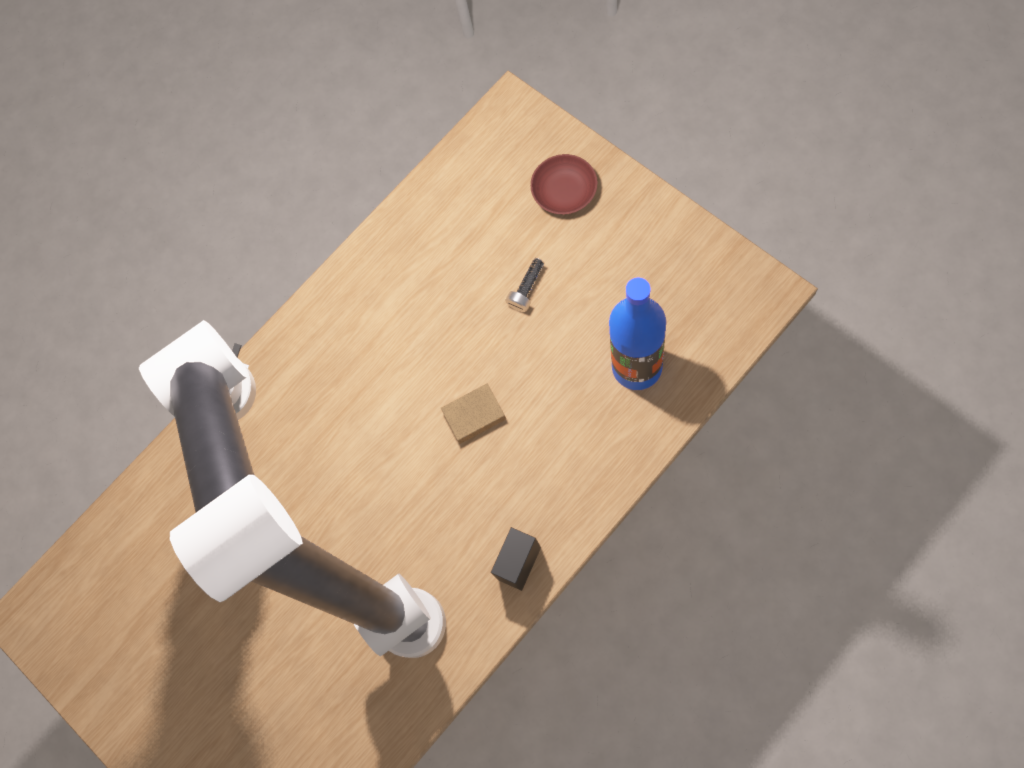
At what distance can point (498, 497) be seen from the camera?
1.513 meters

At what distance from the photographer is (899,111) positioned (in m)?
2.517

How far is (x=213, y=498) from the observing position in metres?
0.857

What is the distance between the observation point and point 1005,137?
2.465 m

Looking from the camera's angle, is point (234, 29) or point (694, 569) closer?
point (694, 569)

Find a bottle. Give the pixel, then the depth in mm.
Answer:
(637,337), 1346 mm

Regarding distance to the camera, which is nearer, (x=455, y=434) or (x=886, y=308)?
(x=455, y=434)

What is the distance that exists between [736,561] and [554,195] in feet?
3.281

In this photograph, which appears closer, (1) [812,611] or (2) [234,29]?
(1) [812,611]

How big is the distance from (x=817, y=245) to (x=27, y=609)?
72.03 inches

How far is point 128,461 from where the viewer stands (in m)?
2.466

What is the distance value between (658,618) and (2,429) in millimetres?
1648

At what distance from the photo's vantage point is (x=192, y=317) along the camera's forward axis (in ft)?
8.409

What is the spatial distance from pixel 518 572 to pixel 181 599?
20.43 inches

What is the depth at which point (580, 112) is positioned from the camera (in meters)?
2.615

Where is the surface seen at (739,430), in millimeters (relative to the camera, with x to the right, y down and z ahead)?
(514, 105, 2324)

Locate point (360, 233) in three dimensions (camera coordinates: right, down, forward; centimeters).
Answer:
(-24.6, -24.4, 166.9)

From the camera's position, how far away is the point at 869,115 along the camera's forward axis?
252.2 cm
